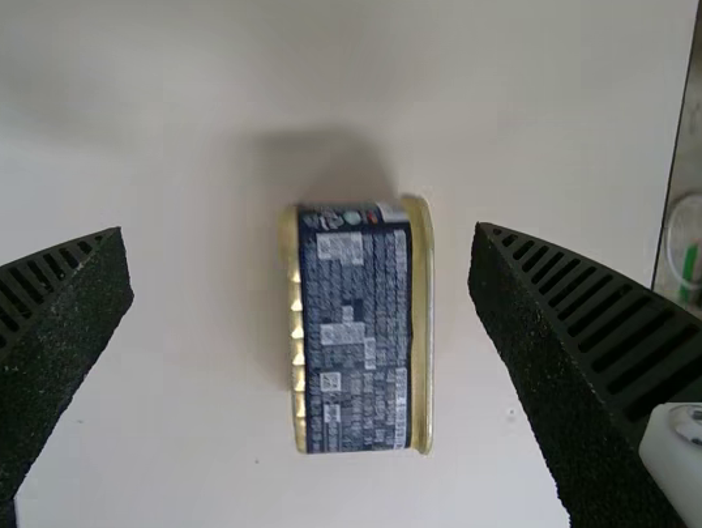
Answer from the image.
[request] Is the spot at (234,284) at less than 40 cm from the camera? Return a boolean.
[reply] true
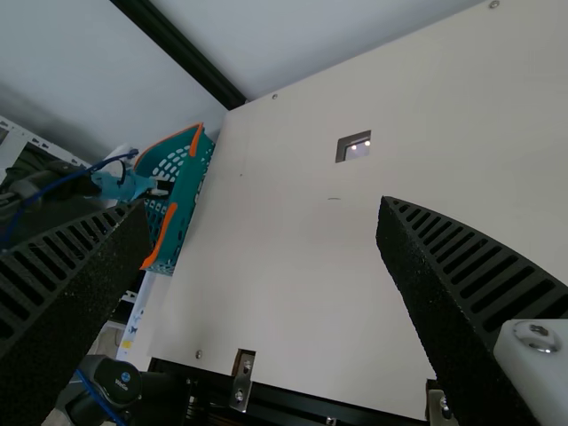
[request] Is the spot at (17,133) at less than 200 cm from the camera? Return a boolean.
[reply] true
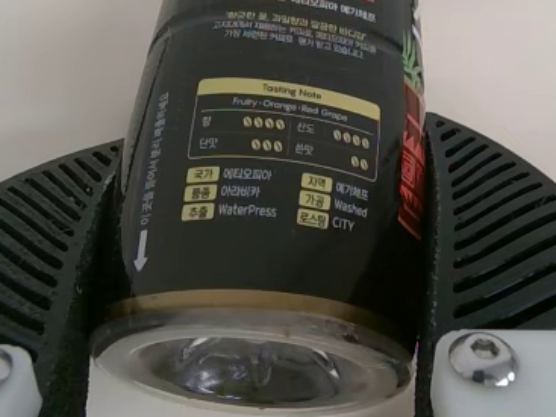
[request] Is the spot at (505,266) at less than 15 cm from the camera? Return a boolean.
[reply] true
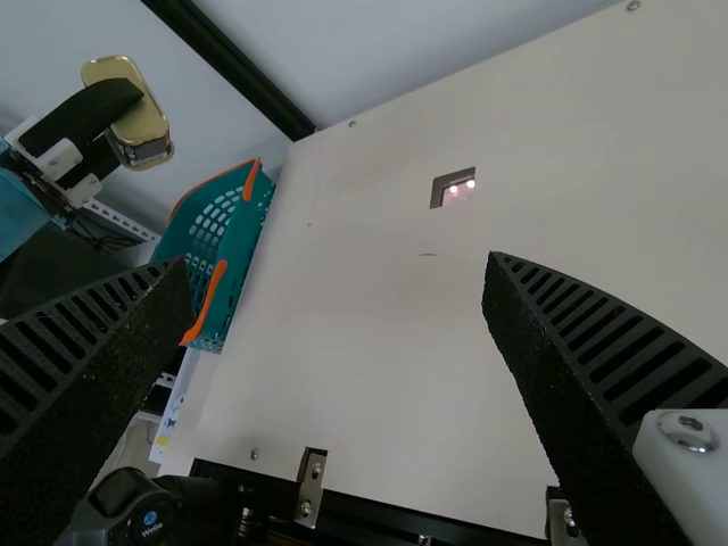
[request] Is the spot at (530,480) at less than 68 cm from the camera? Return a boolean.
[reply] true
